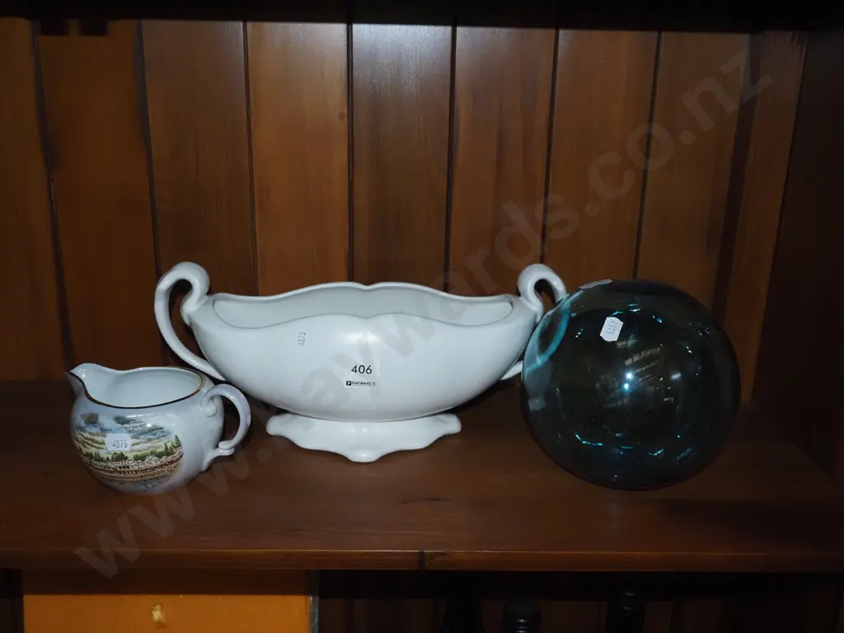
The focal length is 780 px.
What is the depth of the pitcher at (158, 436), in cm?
61.0
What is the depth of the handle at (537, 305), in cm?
67.6
